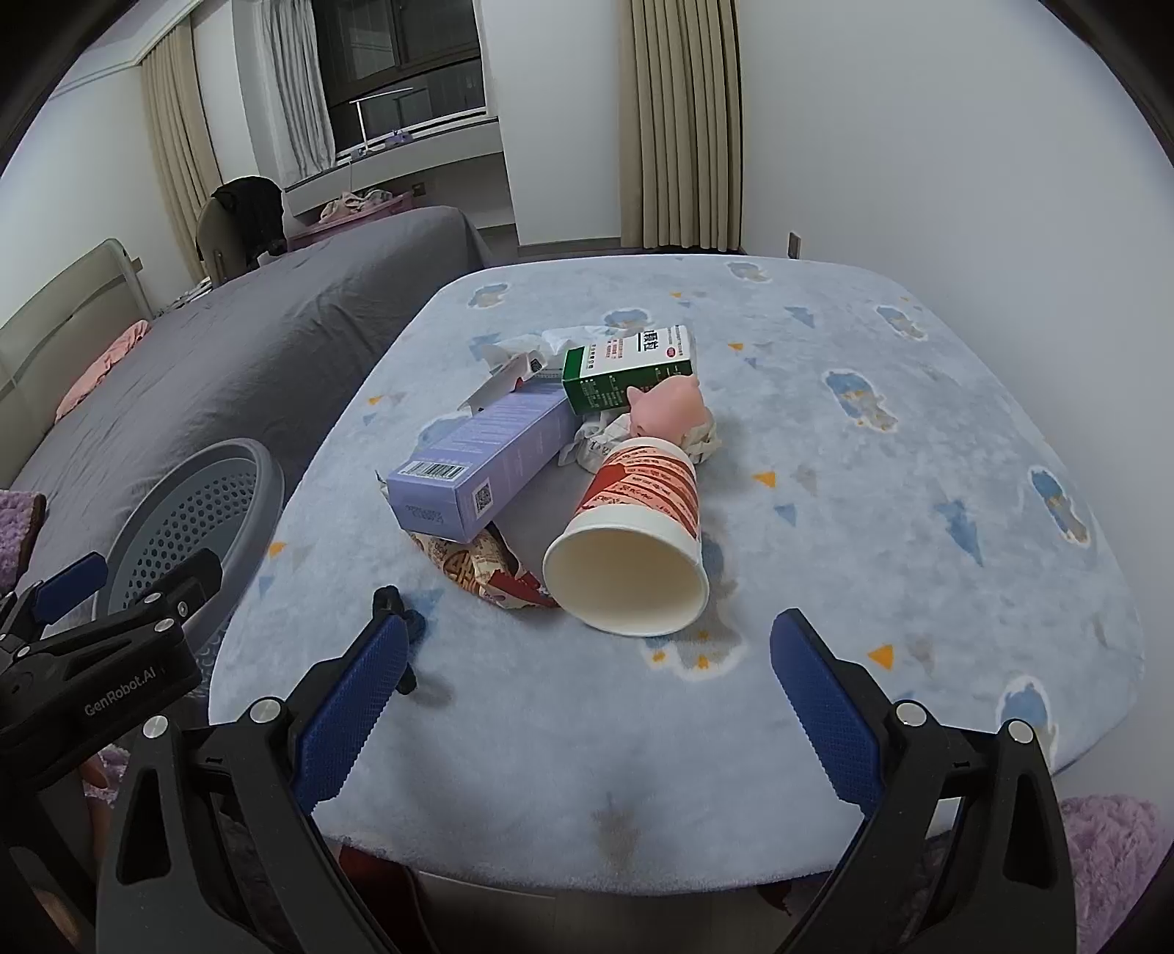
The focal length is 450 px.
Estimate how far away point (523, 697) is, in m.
0.196
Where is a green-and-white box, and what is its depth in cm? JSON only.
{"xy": [601, 372], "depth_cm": 25.6}
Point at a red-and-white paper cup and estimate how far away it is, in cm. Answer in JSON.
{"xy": [625, 568], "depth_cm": 18.9}
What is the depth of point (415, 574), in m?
0.247
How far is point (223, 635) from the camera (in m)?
0.227
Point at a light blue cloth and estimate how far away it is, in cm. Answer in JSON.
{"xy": [882, 492], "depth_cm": 25.5}
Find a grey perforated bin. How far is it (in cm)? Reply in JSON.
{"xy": [218, 501], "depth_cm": 38.1}
